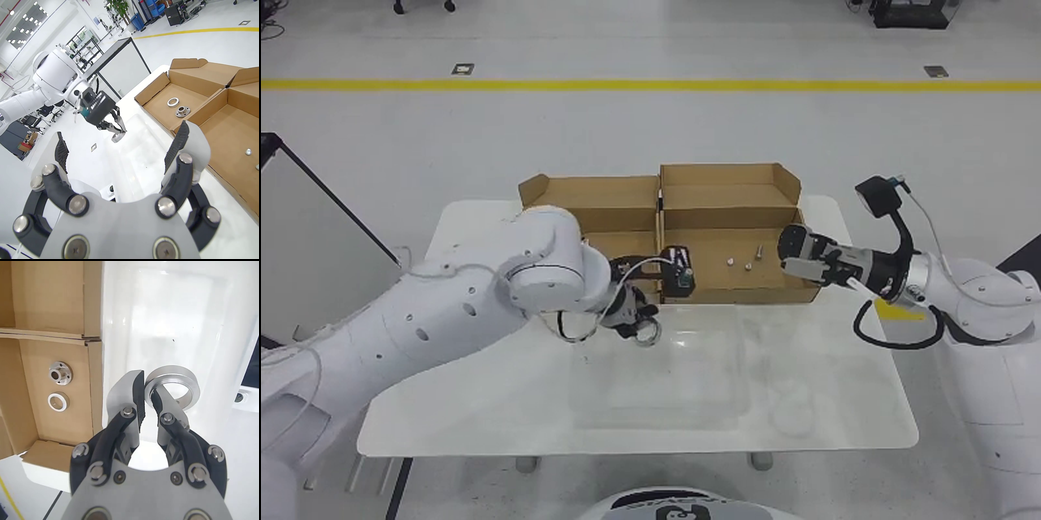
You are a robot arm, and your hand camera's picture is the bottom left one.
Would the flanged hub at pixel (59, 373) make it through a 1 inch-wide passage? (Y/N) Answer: N
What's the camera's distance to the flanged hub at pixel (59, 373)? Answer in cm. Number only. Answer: 28.5
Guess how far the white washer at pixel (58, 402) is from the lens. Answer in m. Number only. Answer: 0.335
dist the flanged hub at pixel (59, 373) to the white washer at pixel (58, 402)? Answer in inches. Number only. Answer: 3.7
